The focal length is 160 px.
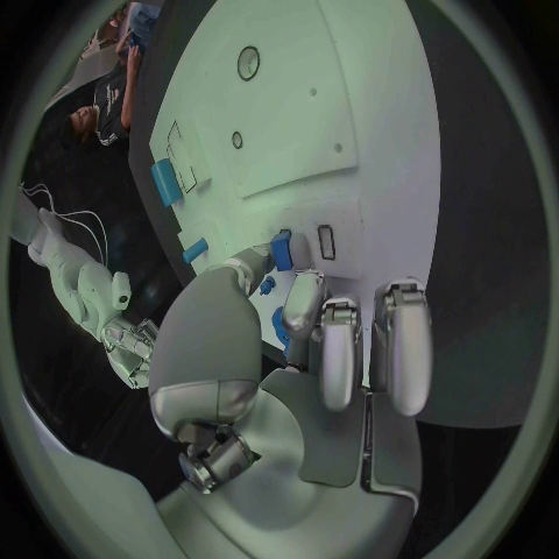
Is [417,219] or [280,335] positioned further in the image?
[280,335]

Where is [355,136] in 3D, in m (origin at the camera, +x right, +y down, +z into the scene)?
(0.043, -0.067, 0.072)

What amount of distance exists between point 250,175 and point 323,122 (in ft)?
0.23

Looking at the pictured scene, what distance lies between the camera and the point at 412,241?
0.08 m

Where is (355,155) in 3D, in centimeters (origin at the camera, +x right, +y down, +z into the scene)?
(4.3, -5.8, 7.6)

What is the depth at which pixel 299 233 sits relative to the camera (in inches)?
5.02

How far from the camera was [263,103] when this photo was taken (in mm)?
83

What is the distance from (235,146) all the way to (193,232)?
0.568ft

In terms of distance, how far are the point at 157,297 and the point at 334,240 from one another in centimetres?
134.0

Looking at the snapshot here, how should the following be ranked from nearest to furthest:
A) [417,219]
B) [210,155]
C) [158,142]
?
[417,219]
[210,155]
[158,142]

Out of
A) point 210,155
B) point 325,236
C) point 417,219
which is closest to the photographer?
point 417,219

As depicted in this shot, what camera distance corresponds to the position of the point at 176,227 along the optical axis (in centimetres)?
32.1

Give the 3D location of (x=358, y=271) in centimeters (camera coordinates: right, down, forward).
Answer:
(5.9, -0.5, 11.6)

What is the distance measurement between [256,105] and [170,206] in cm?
30.4

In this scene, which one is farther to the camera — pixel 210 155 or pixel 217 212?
pixel 217 212

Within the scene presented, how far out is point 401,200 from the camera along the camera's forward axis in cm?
7.7

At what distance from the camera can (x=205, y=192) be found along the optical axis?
0.18m

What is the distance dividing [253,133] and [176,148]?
12.2cm

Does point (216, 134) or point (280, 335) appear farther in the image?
point (280, 335)

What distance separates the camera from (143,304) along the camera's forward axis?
901 millimetres

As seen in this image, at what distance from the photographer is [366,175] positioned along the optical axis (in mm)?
82

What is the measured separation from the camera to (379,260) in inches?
4.16

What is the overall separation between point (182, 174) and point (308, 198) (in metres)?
0.16
